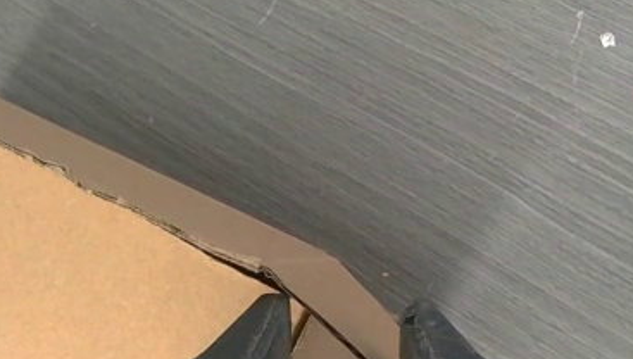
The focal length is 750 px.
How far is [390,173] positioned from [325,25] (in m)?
0.090

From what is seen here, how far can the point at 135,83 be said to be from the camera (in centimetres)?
42.2

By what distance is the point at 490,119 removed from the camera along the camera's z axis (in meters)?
0.376

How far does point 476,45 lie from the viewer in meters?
0.386

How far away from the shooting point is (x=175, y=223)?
0.655ft

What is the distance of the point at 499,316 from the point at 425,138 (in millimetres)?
97

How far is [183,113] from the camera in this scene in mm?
412

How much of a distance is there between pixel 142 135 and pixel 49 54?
7.8 cm

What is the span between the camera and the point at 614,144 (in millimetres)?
360

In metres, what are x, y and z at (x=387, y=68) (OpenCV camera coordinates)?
(0.038, -0.058, 0.393)

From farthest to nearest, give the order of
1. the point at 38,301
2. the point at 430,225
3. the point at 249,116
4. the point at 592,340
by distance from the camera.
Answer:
the point at 249,116, the point at 430,225, the point at 592,340, the point at 38,301

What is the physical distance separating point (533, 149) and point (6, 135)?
9.70 inches

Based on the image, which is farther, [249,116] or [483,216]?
[249,116]

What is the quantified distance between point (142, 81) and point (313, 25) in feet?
0.327

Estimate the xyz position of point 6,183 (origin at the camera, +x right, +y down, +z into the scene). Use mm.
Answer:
(-87, 1, 215)

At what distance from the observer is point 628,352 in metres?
0.338

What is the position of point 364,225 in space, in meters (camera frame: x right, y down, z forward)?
(0.025, 0.023, 0.378)

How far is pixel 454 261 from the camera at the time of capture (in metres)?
0.364

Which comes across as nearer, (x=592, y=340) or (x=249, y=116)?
(x=592, y=340)

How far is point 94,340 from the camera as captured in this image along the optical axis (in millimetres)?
202

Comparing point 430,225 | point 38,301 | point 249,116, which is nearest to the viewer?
point 38,301

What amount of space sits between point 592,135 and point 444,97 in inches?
3.00
